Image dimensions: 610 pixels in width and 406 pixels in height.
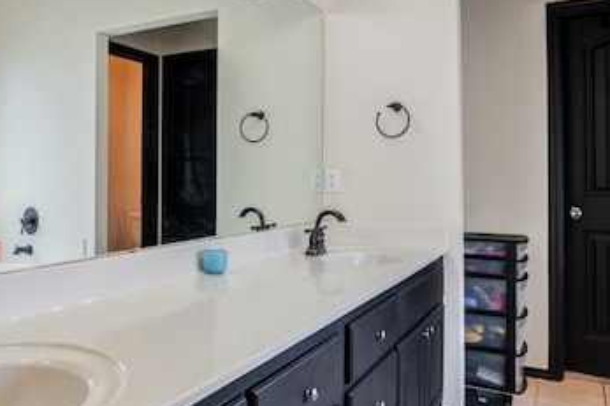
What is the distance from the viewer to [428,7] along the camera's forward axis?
2795 millimetres

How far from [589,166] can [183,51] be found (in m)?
2.59

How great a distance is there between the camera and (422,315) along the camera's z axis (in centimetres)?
243

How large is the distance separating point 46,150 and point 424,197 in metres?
1.86

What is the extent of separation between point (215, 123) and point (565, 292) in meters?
2.45

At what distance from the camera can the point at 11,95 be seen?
1.32m

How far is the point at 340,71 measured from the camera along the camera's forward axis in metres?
2.94

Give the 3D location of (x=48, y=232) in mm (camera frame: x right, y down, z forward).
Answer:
(-674, 81, 1415)

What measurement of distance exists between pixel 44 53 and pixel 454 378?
91.8 inches

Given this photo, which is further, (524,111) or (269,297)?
(524,111)

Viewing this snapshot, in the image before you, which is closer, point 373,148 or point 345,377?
point 345,377

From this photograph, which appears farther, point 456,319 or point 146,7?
point 456,319

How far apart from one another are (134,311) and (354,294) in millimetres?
628

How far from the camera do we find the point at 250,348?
113 cm

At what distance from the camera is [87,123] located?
5.31 feet

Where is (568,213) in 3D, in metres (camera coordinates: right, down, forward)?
(1.49, 0.05, 3.64)

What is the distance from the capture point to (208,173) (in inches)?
87.2

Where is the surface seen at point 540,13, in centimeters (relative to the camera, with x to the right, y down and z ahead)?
(133, -110, 351)

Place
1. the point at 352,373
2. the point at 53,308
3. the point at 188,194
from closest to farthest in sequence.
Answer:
the point at 53,308 → the point at 352,373 → the point at 188,194

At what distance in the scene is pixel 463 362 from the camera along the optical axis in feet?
9.42

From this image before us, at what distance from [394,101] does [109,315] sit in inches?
75.2

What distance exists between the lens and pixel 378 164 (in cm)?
289

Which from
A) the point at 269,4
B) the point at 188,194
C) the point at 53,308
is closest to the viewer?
the point at 53,308
